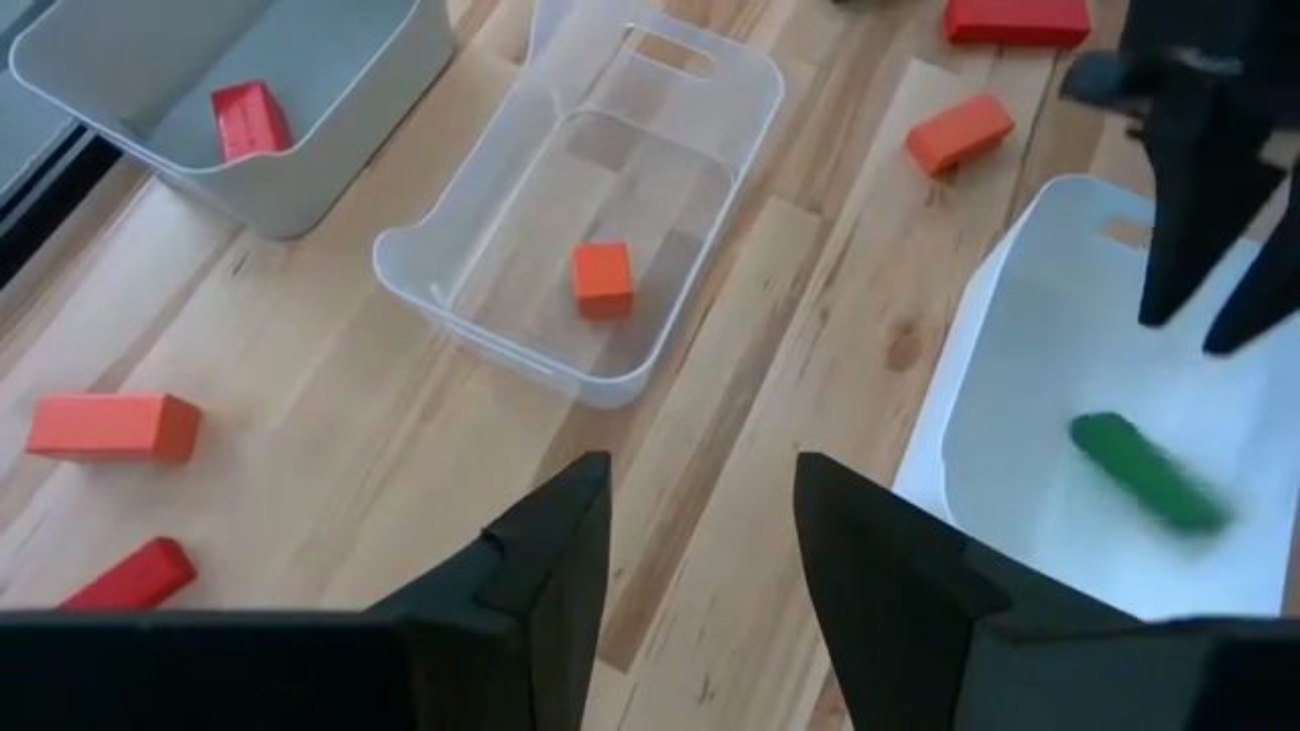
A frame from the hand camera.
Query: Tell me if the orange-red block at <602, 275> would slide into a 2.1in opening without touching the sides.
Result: yes
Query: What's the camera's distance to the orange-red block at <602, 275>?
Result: roughly 34.5cm
